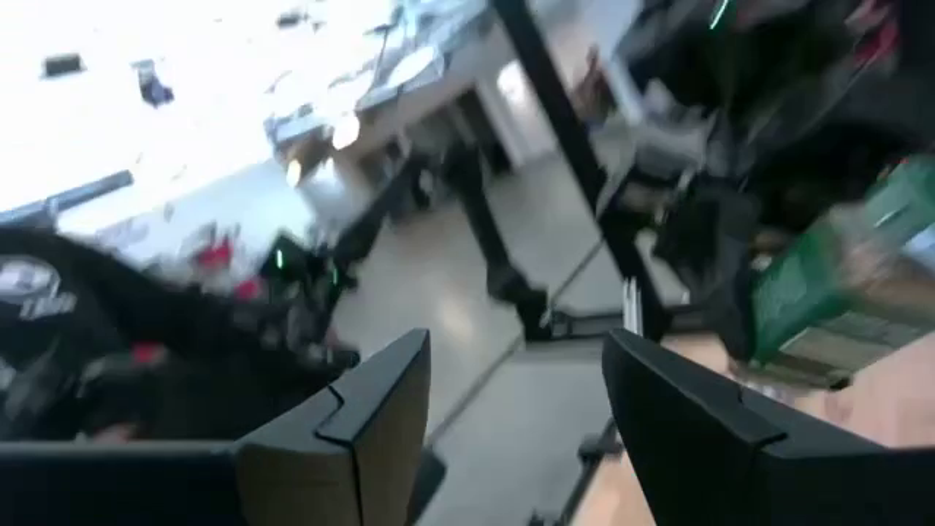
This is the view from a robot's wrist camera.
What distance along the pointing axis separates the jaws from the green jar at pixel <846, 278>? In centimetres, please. 5.5 cm
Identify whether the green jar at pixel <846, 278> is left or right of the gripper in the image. right
